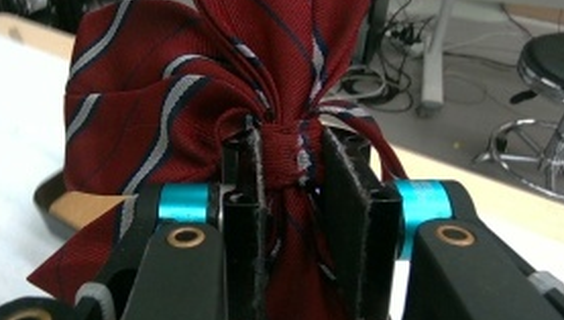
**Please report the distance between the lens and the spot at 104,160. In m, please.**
0.119 m

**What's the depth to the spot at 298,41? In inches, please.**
3.6 in

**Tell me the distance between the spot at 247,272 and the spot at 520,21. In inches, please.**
97.6 in

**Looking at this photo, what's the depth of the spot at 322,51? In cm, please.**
9.5 cm

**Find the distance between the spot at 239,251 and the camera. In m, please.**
0.078 m

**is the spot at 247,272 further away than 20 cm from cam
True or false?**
false

